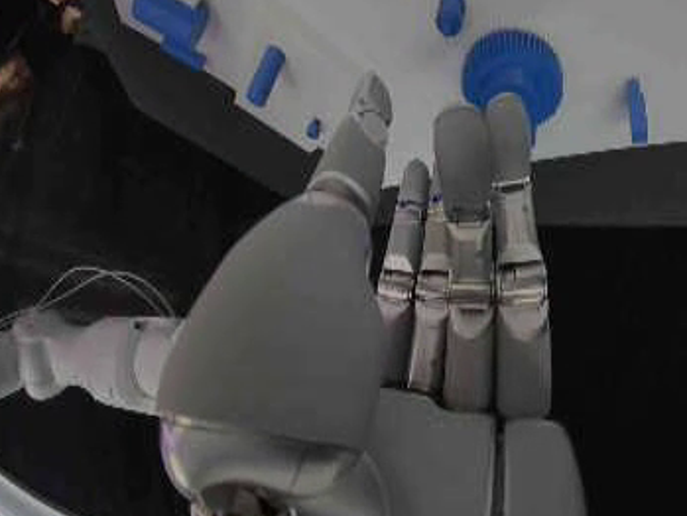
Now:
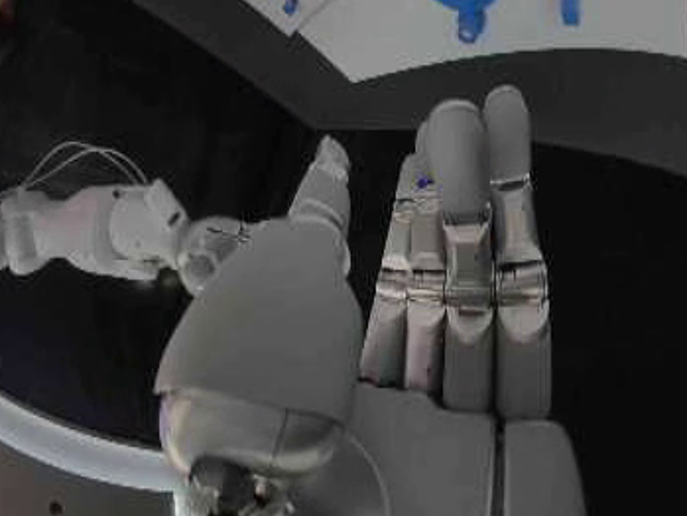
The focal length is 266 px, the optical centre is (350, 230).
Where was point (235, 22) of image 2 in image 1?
[251, 138]
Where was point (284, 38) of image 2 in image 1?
[304, 153]
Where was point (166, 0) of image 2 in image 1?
[178, 114]
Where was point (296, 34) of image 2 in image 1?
[317, 150]
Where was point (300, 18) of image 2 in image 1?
[325, 142]
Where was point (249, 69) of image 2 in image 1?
[266, 179]
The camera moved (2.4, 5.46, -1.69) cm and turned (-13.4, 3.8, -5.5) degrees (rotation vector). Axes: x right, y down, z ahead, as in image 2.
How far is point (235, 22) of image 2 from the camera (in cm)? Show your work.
Same point in image 1: (251, 138)
Lens distortion: too large to triangulate
Estimated depth ~ 37.7 cm
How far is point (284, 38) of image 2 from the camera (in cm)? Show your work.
Same point in image 1: (304, 153)
Lens distortion: too large to triangulate
Estimated depth ~ 37.2 cm
